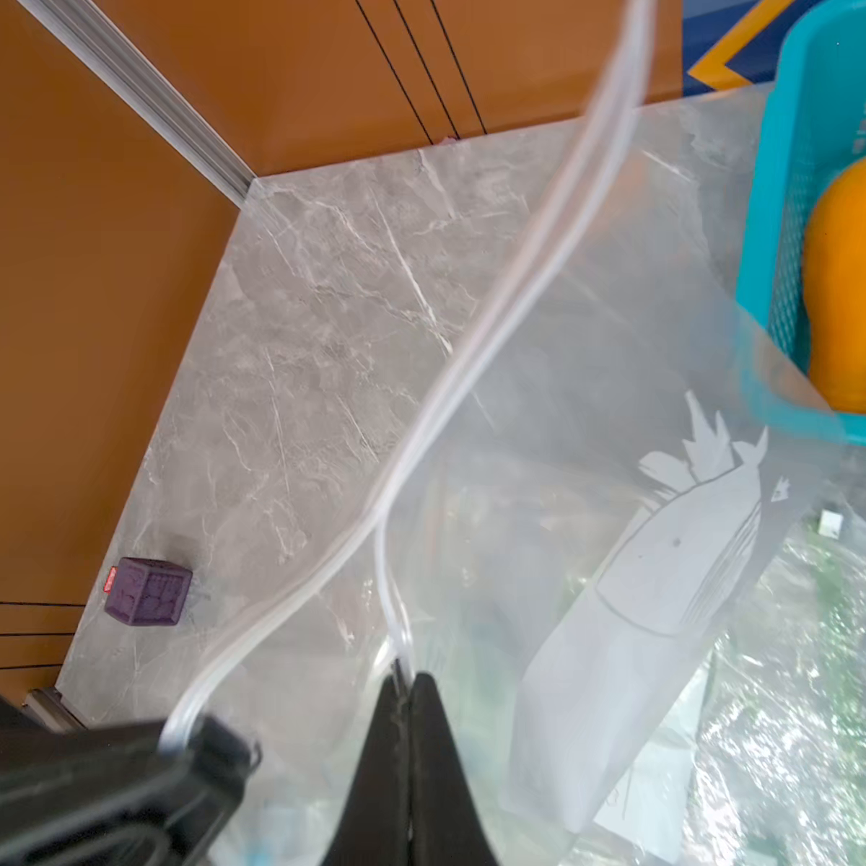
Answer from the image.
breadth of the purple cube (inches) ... 3
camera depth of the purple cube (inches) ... 20
